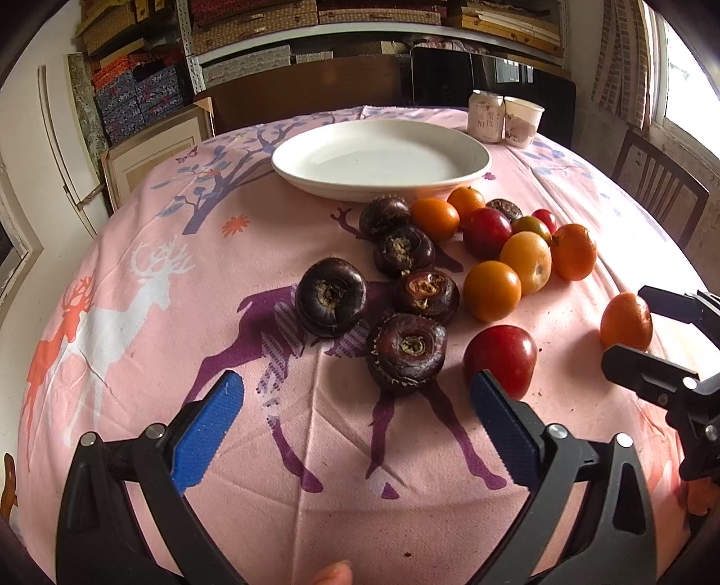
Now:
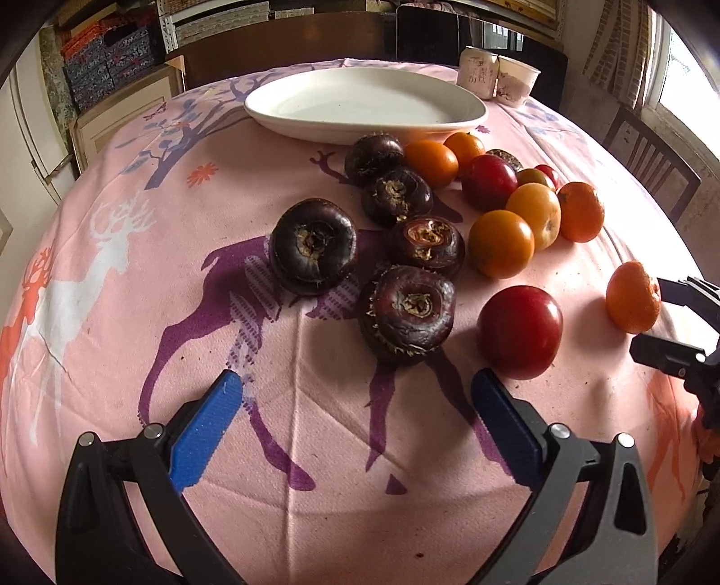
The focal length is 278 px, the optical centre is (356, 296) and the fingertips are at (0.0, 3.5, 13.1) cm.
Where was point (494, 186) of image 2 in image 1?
[490, 237]
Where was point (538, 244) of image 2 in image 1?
[527, 288]
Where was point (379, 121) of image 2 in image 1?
[389, 181]
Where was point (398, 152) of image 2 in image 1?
[404, 212]
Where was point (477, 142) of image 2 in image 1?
[477, 195]
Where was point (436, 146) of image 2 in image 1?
[439, 204]
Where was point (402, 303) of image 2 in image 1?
[400, 344]
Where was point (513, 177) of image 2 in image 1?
[507, 226]
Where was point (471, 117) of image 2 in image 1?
[474, 169]
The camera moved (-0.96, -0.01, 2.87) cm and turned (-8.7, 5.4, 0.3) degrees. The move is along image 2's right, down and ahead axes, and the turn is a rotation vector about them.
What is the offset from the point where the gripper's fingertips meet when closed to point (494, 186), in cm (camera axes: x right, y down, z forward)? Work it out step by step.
Same point in image 1: (490, 237)
Lens distortion: too large to triangulate
Depth by eye ≈ 15.2 cm
Right of the camera ≈ 8.9 cm
Down from the camera ≈ -7.1 cm
Offset = (right, down, depth) − fingertips = (8.9, -7.1, 15.2) − (0.0, 3.5, 13.1) = (8.9, -10.6, 2.1) cm
If I closed now, would that point be between the fingertips? no
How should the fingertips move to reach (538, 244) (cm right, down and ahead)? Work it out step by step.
Same point in image 1: (527, 288)
Lens distortion: too large to triangulate
Depth by eye ≈ 13.9 cm
Right of the camera ≈ 11.0 cm
Down from the camera ≈ -3.2 cm
Offset = (right, down, depth) − fingertips = (11.0, -3.2, 13.9) − (0.0, 3.5, 13.1) = (11.0, -6.7, 0.8) cm
If I closed now, would that point be between the fingertips? no
